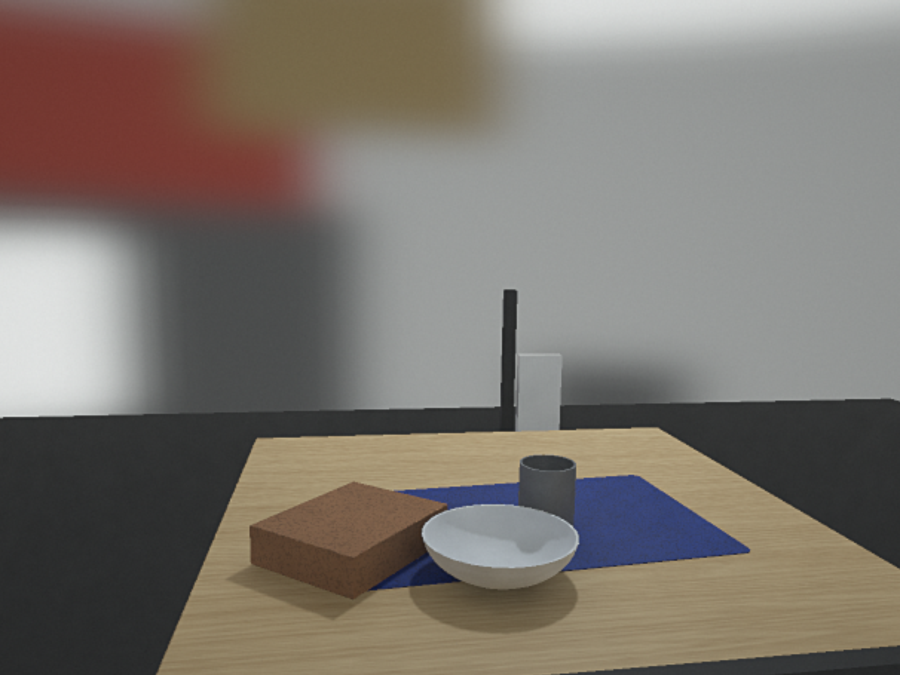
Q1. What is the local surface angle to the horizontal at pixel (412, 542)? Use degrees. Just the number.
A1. 90

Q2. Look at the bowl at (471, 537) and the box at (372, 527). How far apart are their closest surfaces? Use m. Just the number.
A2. 0.009

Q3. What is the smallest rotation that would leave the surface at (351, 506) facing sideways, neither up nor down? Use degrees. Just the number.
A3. 90

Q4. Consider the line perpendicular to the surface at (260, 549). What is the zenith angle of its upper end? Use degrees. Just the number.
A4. 90

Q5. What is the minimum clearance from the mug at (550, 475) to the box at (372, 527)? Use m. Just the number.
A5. 0.103

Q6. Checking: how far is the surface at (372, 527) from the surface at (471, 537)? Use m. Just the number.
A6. 0.137

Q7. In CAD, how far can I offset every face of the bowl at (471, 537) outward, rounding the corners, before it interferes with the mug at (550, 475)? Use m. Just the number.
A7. 0.019

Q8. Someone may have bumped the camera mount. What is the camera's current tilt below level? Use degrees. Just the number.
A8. 7

